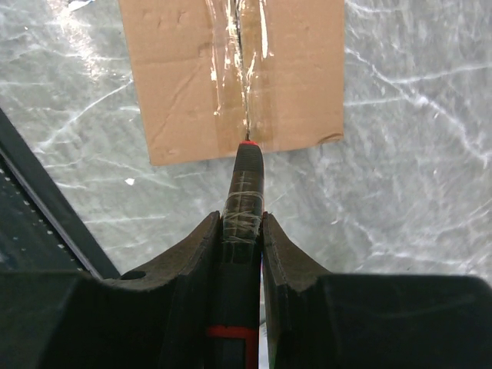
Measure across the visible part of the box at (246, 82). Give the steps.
Physical span ≈ 16.0 cm
Edge pixels: (134, 82), (343, 82)
Span in the image = 343 - 134 = 209 px
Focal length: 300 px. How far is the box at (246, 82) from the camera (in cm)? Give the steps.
Distance = focal length * physical span / span in the image = 300 * 16.0 / 209 = 23.0 cm
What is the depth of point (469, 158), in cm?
41.1
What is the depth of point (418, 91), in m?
0.366
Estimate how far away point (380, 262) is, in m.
0.444
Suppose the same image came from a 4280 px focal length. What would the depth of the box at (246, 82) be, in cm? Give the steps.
Distance = focal length * physical span / span in the image = 4280 * 16.0 / 209 = 327.7 cm
